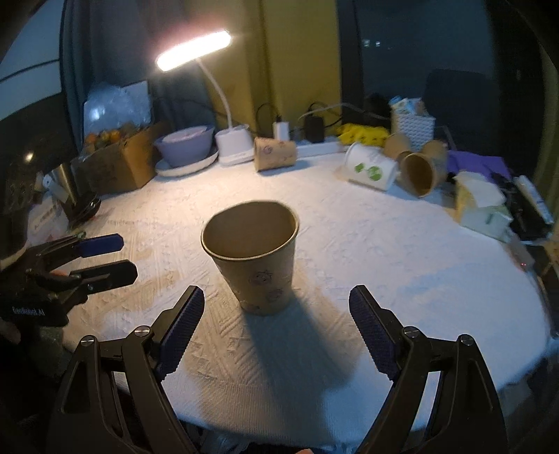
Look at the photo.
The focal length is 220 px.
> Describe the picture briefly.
A black gripper reaches over a cluttered white table towards a tan cup, with a lit lamp and other items behind it.
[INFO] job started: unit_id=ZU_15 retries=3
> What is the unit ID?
ZU_15
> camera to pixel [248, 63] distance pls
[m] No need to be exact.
0.40 m
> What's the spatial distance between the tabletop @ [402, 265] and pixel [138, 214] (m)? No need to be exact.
0.43 m
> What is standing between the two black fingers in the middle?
It is a tan, tapered cup with a wide rim.
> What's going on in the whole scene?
A large pale table is seen from behind a black two-fingered gripper, with a tan cup standing near its middle. More cups, some lying on their sides, a lit lamp, a box, bowls and cables are gathered towards the back. Dark windows and blue and yellow curtains are behind the table, and another black gripper-like device reaches in from the left.
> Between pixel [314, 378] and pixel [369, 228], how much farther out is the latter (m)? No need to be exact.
0.13 m
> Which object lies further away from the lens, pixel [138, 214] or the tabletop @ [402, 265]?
Pixel [138, 214]
